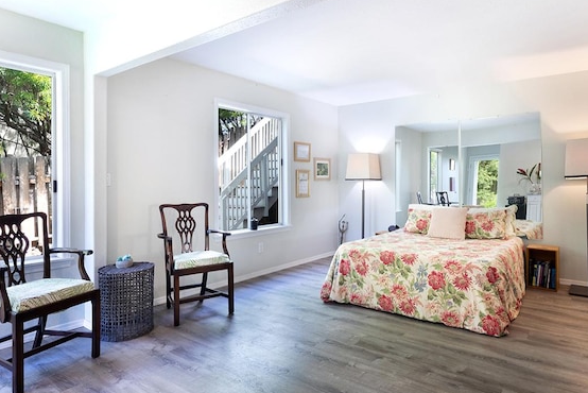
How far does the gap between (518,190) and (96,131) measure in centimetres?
448

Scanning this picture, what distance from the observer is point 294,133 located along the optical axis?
5286 millimetres

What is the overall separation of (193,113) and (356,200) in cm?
292

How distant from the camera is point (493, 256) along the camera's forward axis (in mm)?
3124

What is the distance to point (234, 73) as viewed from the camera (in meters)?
4.34

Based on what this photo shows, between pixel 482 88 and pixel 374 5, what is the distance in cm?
270

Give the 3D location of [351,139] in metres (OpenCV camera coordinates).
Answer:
(0.92, -0.90, 5.91)

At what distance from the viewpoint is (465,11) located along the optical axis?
2.61 metres

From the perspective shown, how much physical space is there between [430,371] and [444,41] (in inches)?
103

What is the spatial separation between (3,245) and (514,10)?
391 centimetres

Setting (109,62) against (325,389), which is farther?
(109,62)

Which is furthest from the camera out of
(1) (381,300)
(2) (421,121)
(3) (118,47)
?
(2) (421,121)

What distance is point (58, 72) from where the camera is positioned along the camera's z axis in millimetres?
3022

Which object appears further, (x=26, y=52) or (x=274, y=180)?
(x=274, y=180)

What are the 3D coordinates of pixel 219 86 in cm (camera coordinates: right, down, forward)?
(-84, -124, 428)

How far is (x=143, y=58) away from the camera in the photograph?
2.68 meters

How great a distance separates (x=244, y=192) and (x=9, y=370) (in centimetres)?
309

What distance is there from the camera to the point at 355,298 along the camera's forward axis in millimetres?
3563

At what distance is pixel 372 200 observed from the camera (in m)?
5.73

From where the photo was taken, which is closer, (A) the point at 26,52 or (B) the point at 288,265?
(A) the point at 26,52

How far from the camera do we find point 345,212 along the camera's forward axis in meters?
6.02

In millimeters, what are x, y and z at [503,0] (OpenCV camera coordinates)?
(1406, -1313, 2439)

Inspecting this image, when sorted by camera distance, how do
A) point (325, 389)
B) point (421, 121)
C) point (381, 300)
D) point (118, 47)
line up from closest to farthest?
1. point (325, 389)
2. point (118, 47)
3. point (381, 300)
4. point (421, 121)
